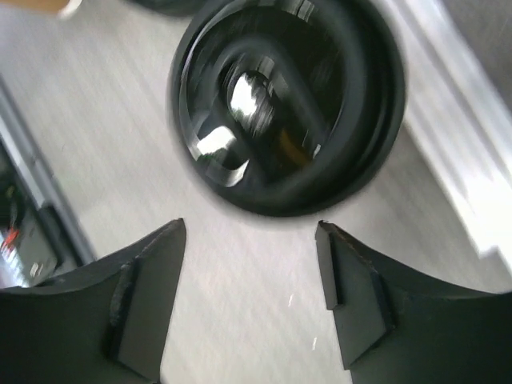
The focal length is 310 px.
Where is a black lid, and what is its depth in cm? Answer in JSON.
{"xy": [289, 94], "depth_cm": 9.4}
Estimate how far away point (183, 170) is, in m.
0.248
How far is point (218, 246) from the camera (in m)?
0.246
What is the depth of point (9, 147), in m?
0.356
